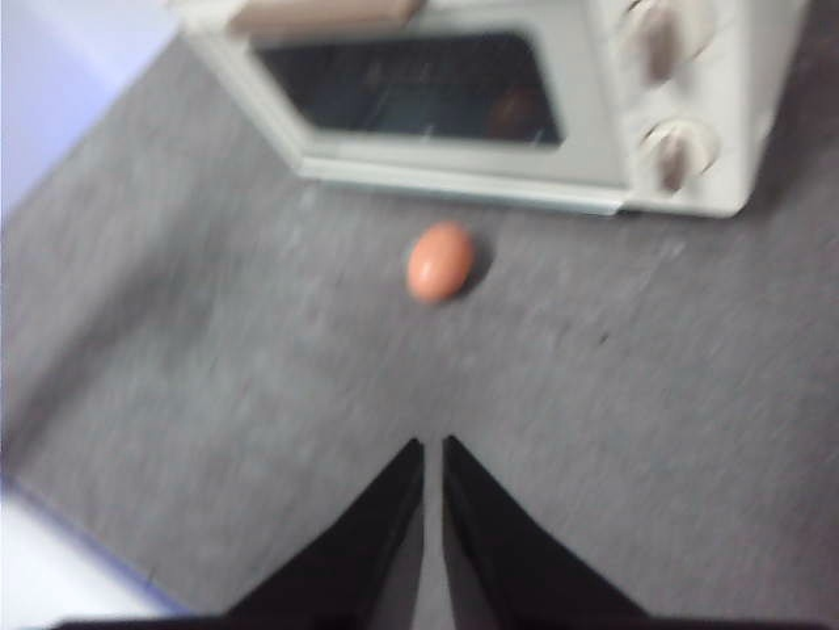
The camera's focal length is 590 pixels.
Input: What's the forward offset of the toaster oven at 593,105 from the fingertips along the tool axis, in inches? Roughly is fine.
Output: 9 in.
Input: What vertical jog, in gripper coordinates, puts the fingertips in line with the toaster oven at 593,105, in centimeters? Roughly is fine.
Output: 6 cm up.
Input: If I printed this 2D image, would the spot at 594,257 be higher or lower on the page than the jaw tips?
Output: Higher.
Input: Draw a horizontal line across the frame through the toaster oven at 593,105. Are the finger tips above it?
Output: No.
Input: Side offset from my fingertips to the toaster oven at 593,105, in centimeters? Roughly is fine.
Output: 9 cm right.
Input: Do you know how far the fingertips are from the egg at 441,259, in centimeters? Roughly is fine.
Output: 29 cm.
